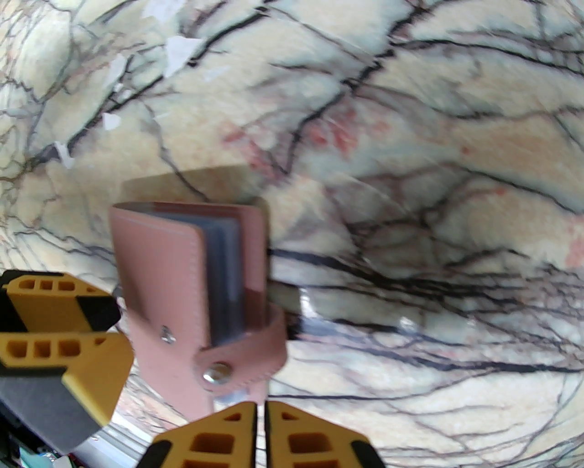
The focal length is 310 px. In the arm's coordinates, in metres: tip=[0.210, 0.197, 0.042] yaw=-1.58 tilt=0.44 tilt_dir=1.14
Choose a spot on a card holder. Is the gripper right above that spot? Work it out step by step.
Card holder: at (161, 244)
Where the gripper would land: (307, 325)
Error right in the picture ≈ -0.049 m
Error up in the picture ≈ 0.039 m
Picture right, in the arm's axes = (cos(yaw), sin(yaw)) = (cos(-1.58), sin(-1.58)) = (-0.009, -1.000)
Picture up, in the arm's axes = (-sin(yaw), cos(yaw)) = (1.000, -0.009)
Move = error right × picture right + error up × picture up = -0.049 × (-0.009, -1.000) + 0.039 × (1.000, -0.009) = (0.039, 0.049) m
Goal = tip + move = (0.210, 0.197) + (0.039, 0.049) = (0.249, 0.246) m
Distance to move = √(0.039² + 0.049²) = 0.063 m
Lined up (within 0.02 m)? 0.063 ≥ 0.02, so no
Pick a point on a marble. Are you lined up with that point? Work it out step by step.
Marble: at (406, 142)
Where the gripper would land: (307, 325)
Error right in the picture ≈ 0.032 m
Error up in the picture ≈ 0.076 m
Picture right, in the arm's axes = (cos(yaw), sin(yaw)) = (cos(-1.58), sin(-1.58)) = (-0.009, -1.000)
Picture up, in the arm's axes = (-sin(yaw), cos(yaw)) = (1.000, -0.009)
Move = error right × picture right + error up × picture up = 0.032 × (-0.009, -1.000) + 0.076 × (1.000, -0.009) = (0.076, -0.033) m
Goal = tip + move = (0.210, 0.197) + (0.076, -0.033) = (0.286, 0.164) m
Distance to move = √(0.076² + (-0.033)²) = 0.083 m
Lined up (within 0.02 m)? 0.083 ≥ 0.02, so no
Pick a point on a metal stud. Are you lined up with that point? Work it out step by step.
Metal stud: at (217, 374)
Where the gripper would land: (307, 325)
Error right in the picture ≈ -0.025 m
Error up in the picture ≈ -0.008 m
Picture right, in the arm's axes = (cos(yaw), sin(yaw)) = (cos(-1.58), sin(-1.58)) = (-0.009, -1.000)
Picture up, in the arm's axes = (-sin(yaw), cos(yaw)) = (1.000, -0.009)
Move = error right × picture right + error up × picture up = -0.025 × (-0.009, -1.000) + (-0.008) × (1.000, -0.009) = (-0.008, 0.025) m
Goal = tip + move = (0.210, 0.197) + (-0.008, 0.025) = (0.202, 0.222) m
Distance to move = √((-0.008)² + 0.025²) = 0.026 m
Lined up (within 0.02 m)? 0.026 ≥ 0.02, so no
